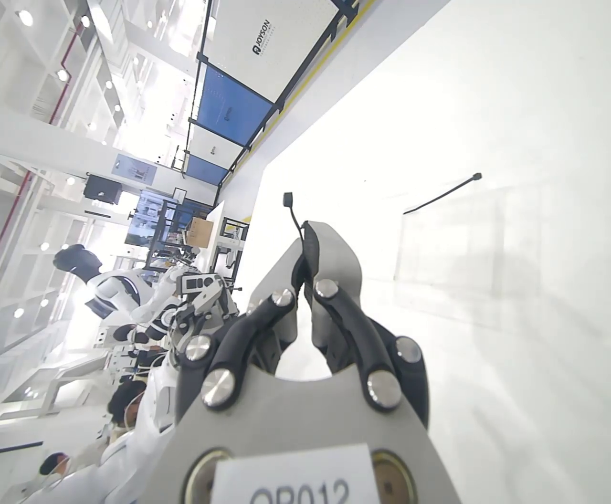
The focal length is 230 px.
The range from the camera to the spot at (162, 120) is 447.4 centimeters.
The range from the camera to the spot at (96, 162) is 355.5 centimeters.
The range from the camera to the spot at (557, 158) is 16.2 centimeters.
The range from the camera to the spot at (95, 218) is 398.8 centimeters.
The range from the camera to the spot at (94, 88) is 405.5 centimeters.
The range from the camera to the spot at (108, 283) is 138.0 centimeters.
